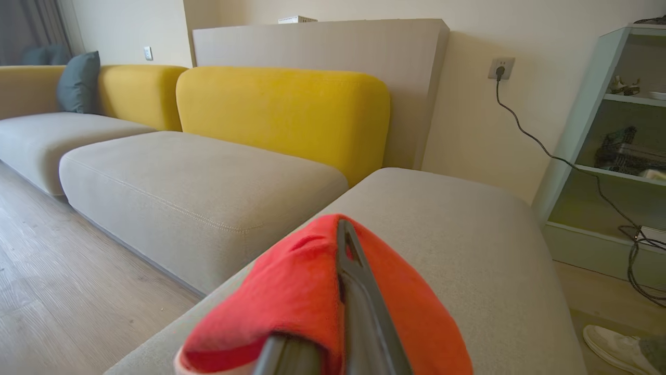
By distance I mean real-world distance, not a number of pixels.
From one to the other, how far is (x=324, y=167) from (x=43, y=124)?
1671 millimetres

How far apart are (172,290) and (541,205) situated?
1626mm

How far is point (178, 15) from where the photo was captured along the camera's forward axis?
156.1cm

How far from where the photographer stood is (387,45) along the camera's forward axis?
43.58 inches

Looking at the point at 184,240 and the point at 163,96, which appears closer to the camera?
the point at 184,240

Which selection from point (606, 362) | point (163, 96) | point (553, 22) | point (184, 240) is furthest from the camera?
point (163, 96)

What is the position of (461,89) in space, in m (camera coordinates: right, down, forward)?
(0.671, -0.505, 1.320)

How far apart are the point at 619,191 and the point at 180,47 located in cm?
258.6

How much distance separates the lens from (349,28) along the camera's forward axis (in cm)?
115.1

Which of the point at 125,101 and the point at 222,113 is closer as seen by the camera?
the point at 222,113

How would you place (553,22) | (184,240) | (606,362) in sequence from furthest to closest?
(553,22)
(606,362)
(184,240)

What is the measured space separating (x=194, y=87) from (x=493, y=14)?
1.475m

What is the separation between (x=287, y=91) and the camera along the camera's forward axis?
1059 mm

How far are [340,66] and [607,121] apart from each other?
1.211 meters

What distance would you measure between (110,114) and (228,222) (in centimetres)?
177.4

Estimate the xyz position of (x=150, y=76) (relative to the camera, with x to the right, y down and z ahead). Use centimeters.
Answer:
(-100.9, -62.0, 141.6)

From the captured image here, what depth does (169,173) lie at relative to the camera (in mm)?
794

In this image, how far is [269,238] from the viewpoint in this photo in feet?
2.003

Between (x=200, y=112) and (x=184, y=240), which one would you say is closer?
(x=184, y=240)

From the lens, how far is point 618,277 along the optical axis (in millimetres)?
1170

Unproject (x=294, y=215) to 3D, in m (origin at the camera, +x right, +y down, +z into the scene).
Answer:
(-0.096, 0.076, 0.682)

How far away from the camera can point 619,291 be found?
1.085 meters

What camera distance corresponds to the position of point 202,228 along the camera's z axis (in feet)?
1.934
